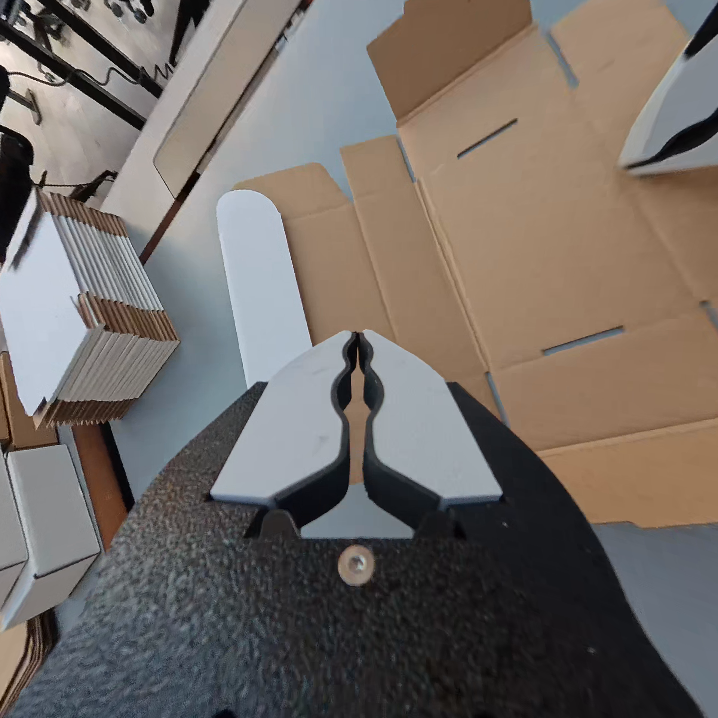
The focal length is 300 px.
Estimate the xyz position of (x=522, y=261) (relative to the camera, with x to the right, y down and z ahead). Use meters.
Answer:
(0.103, -0.061, 0.190)

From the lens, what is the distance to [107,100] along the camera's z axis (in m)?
1.37

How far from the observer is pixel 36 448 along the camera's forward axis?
388mm

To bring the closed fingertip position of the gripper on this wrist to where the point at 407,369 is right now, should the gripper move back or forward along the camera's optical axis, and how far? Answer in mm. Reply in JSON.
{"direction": "back", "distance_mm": 43}

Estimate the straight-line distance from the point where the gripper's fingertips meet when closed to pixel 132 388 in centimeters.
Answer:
34.5

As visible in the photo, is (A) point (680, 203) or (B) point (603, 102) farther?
(B) point (603, 102)

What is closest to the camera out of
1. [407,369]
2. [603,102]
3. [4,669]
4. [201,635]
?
[201,635]

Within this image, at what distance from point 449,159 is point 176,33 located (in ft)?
7.06

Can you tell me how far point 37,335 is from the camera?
0.32 metres

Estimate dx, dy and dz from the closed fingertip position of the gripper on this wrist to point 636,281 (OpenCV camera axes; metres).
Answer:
(0.150, -0.031, 0.020)

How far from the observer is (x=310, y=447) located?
0.07 m

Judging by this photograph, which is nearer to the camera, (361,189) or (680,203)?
(680,203)

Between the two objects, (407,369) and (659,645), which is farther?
(659,645)

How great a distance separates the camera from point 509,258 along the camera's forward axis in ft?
0.64

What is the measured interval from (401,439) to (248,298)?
0.16 m

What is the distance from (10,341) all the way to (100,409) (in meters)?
0.14

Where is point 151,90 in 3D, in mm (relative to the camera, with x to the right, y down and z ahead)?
(-990, -1278, 1435)

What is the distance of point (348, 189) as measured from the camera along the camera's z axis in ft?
0.85

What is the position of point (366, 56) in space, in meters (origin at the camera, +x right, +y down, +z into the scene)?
(0.007, -0.262, 0.261)

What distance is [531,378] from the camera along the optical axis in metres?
0.18

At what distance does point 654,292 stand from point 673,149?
6.7 cm

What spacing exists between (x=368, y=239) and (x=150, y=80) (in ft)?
6.34

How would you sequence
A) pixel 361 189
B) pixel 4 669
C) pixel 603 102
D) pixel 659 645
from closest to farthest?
pixel 659 645 → pixel 603 102 → pixel 361 189 → pixel 4 669

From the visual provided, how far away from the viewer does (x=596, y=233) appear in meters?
0.17

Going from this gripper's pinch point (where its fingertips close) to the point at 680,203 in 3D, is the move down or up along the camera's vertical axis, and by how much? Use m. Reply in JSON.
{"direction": "up", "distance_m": 0.071}

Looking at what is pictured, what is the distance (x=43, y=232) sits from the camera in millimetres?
350

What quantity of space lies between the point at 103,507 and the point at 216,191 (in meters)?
0.40
